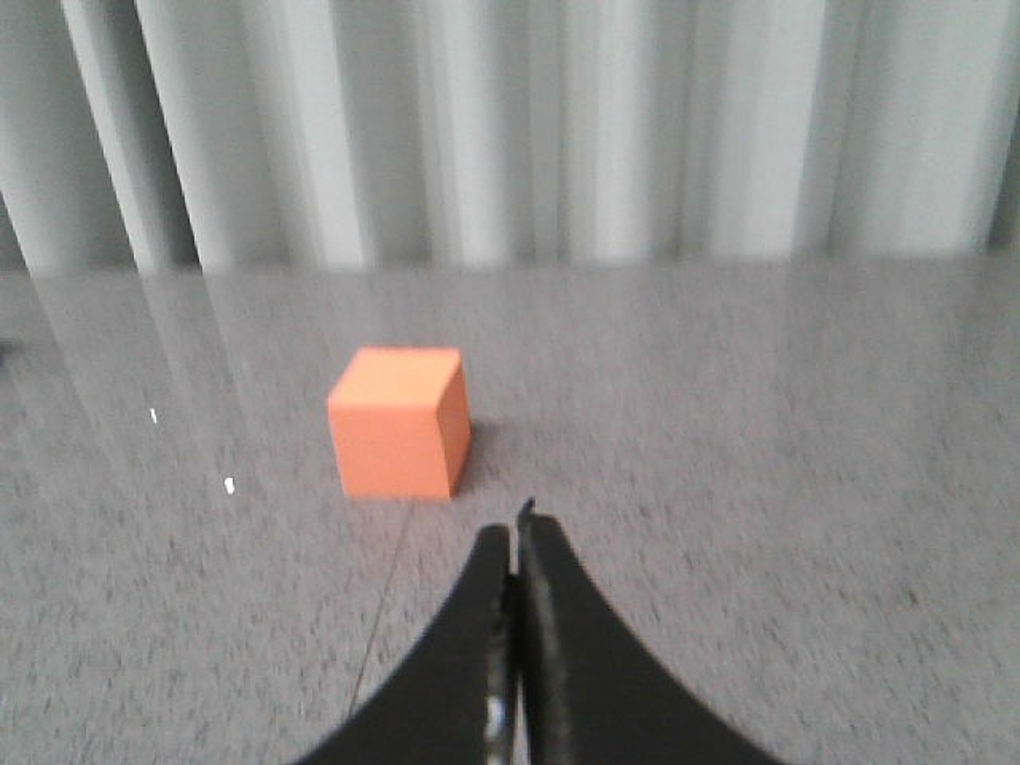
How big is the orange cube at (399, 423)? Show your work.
Real size: about 8.6 cm
Edges: (399, 348), (399, 498)
Size in pixels = 498 - 348 = 150 px
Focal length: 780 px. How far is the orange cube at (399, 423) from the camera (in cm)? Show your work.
Distance from the camera = focal length * real size / size in pixels = 780 * 8.6 / 150 = 44.7 cm
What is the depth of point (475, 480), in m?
0.442
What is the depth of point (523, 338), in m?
0.588
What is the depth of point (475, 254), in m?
0.737
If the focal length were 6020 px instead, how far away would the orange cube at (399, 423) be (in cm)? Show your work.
Distance from the camera = focal length * real size / size in pixels = 6020 * 8.6 / 150 = 345.1 cm
